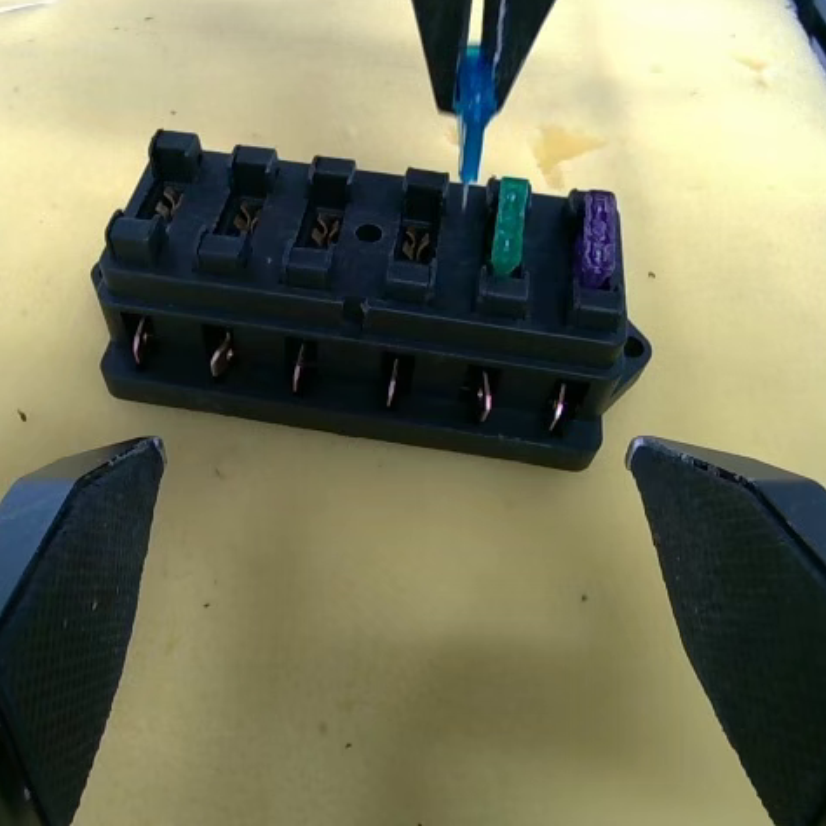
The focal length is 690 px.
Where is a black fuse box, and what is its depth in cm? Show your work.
Position in the image: (366, 319)
Endpoints: (98, 260), (645, 338)
Size in the image = √((645 − 98)² + (338 − 260)²) = 553 px
Actual size ≈ 10.2 cm
Depth = focal length × actual size ÷ size in the image = 690 × 10.2 ÷ 553 = 12.7 cm
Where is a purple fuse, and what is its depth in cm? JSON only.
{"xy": [598, 236], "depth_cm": 11.8}
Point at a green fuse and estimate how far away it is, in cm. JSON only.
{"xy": [509, 225], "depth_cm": 11.7}
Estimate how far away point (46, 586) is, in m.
0.065
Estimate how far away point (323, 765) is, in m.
0.099
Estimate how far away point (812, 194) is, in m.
0.169
